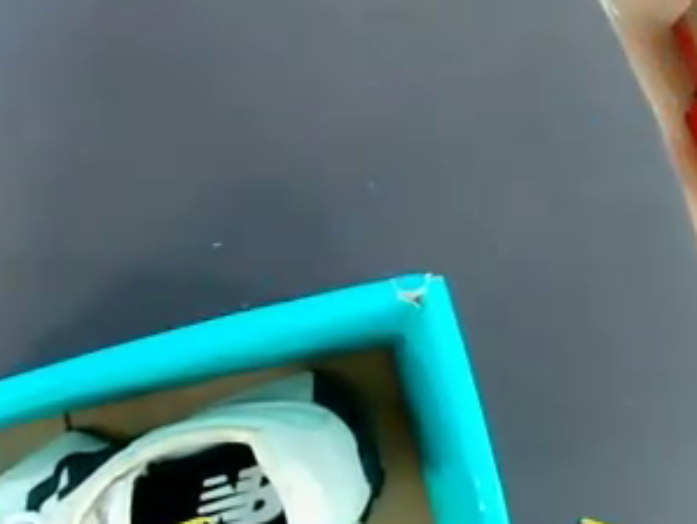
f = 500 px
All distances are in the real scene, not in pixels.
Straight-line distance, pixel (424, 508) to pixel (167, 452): six inches.
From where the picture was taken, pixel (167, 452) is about seven inches away.
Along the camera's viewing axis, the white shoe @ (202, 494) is nine inches out.
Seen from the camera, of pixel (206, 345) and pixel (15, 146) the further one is pixel (15, 146).
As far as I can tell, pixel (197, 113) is twelve inches from the camera.
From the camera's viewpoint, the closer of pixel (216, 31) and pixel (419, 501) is pixel (419, 501).
